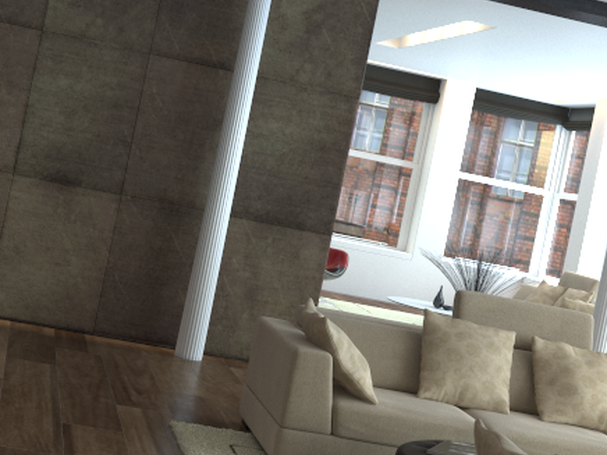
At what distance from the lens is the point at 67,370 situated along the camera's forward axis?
7.14m

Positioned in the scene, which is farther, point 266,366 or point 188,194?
point 188,194

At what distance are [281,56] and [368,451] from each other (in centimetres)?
367

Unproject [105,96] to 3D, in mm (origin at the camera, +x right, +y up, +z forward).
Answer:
(-1375, 907, 8466)

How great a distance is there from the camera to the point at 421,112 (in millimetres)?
16402

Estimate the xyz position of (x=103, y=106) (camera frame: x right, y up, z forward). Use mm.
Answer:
(-1385, 839, 8472)

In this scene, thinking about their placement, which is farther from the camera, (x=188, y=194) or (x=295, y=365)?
(x=188, y=194)

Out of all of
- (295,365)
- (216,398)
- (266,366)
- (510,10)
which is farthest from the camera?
(510,10)

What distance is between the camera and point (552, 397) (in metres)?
6.45

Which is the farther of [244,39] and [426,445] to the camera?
[244,39]

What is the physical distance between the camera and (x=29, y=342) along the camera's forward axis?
7776 millimetres

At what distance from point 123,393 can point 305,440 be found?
1.47 meters

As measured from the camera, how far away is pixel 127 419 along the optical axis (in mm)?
6216

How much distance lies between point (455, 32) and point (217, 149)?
4274mm

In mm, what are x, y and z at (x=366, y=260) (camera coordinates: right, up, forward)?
(810, -425, 16021)

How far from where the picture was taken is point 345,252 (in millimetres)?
14458

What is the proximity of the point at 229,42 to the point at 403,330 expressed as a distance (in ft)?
9.73

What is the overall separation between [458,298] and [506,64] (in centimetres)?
713

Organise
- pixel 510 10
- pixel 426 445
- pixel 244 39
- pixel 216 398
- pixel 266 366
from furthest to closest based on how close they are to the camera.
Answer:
pixel 510 10, pixel 244 39, pixel 216 398, pixel 266 366, pixel 426 445

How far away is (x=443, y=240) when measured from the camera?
16.2 meters

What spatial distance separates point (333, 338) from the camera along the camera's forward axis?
5.80 m

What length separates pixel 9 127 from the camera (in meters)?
8.34

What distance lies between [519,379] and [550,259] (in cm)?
1021
